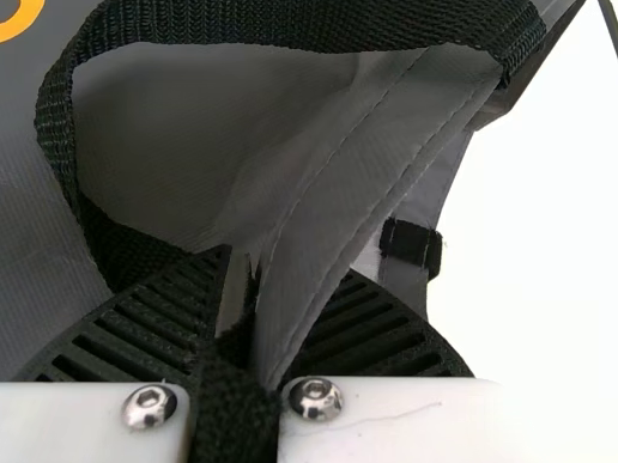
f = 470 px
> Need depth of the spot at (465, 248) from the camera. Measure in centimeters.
35.3
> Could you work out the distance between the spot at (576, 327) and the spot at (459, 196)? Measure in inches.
5.0
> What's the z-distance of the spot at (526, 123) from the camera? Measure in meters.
0.409
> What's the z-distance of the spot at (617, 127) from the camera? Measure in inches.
17.4
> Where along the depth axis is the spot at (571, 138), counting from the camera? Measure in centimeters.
42.0
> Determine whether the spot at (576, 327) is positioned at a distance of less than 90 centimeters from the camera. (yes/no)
yes
